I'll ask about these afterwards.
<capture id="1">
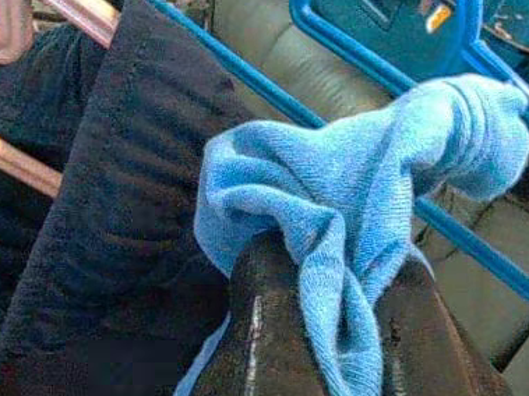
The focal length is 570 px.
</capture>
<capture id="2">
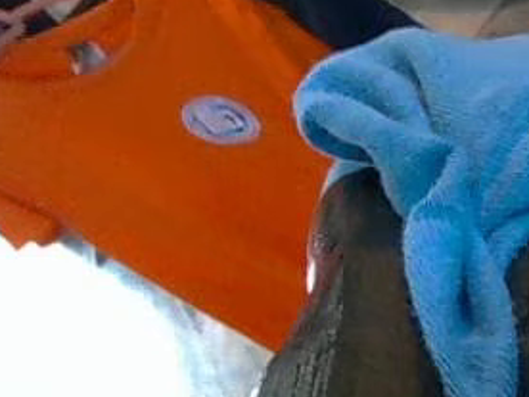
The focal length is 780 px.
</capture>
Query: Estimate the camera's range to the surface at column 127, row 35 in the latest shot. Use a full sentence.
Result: The photo places the surface at column 127, row 35 in the latest shot at a depth of 0.633 m.
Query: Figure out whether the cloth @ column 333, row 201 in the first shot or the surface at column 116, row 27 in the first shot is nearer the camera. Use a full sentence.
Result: Depth-wise, of the surface at column 116, row 27 in the first shot and the cloth @ column 333, row 201 in the first shot, the nearer is the cloth @ column 333, row 201 in the first shot.
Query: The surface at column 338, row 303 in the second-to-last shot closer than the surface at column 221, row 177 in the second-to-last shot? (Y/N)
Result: Y.
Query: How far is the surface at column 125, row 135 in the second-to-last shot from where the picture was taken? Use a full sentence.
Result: The surface at column 125, row 135 in the second-to-last shot is at a depth of 0.156 m.
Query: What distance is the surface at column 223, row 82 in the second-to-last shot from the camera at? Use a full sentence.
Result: The camera sees the surface at column 223, row 82 in the second-to-last shot at a depth of 0.163 m.
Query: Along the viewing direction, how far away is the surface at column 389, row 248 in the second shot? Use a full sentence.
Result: The z-distance from the camera to the surface at column 389, row 248 in the second shot is 0.070 m.
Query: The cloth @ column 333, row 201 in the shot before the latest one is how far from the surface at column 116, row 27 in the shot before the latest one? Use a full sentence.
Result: The surface at column 116, row 27 in the shot before the latest one and the cloth @ column 333, row 201 in the shot before the latest one are 0.098 m apart.
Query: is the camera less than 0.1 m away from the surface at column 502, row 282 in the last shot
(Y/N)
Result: Y.
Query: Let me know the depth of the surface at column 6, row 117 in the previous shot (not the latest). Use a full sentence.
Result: The distance between the camera and the surface at column 6, row 117 in the previous shot (not the latest) comes out to 0.182 m.
